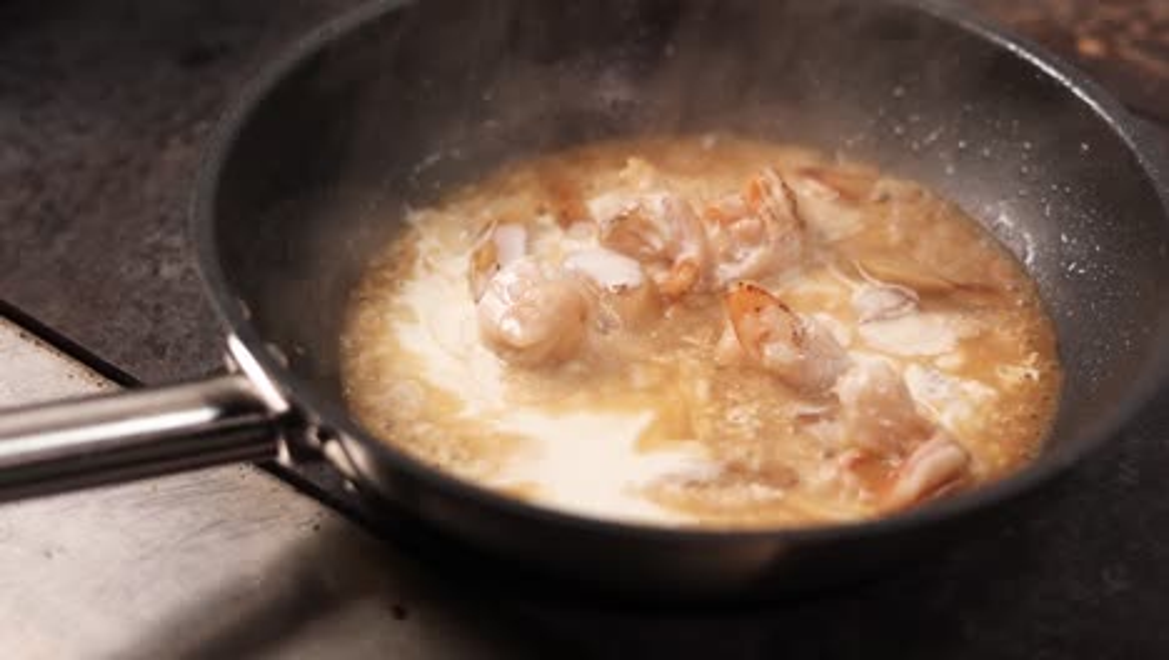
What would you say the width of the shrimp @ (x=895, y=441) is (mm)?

26mm

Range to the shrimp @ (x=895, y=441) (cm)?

57.7cm

